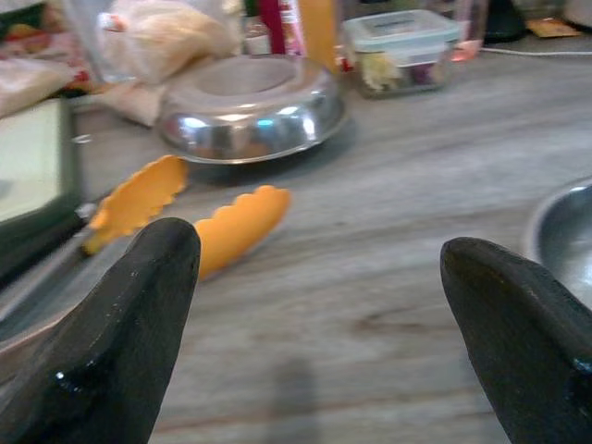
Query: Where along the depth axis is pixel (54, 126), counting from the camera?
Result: 41.6 centimetres.
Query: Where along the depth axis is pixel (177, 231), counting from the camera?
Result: 9.2 centimetres.
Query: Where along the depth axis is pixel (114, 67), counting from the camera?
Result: 39.6 centimetres.
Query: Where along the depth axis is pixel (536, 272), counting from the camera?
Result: 7.4 centimetres.
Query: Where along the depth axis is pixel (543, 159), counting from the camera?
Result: 26.1 centimetres.
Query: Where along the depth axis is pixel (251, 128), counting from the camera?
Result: 27.1 centimetres.
